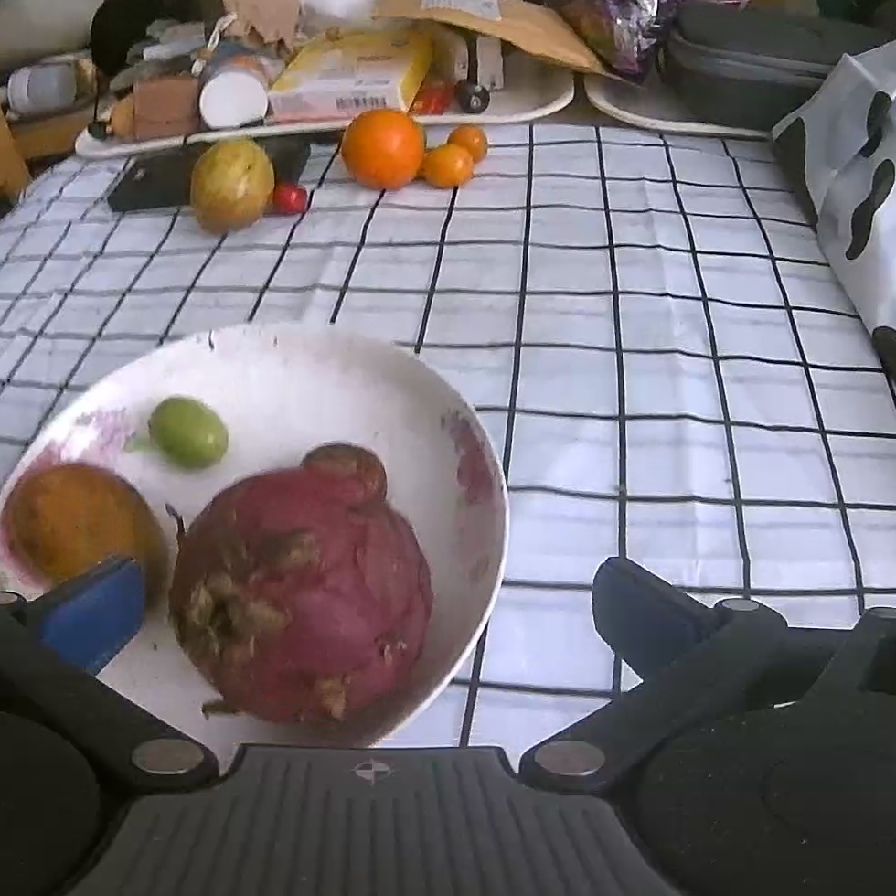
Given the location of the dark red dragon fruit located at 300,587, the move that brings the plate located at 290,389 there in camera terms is 0.7 inches to the right, 1.9 inches down and 5.4 inches back.
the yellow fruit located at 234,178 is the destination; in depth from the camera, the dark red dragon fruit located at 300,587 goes farther
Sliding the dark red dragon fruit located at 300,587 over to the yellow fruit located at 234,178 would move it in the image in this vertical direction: up.
